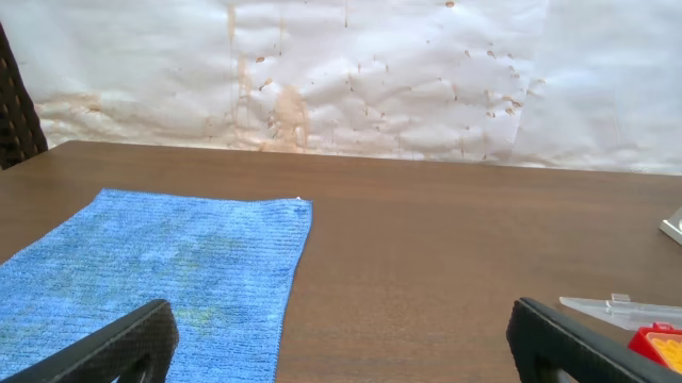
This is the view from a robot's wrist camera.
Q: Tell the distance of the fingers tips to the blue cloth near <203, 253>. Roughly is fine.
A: 32 cm
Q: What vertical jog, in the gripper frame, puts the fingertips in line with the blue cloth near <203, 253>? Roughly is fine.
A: 15 cm down
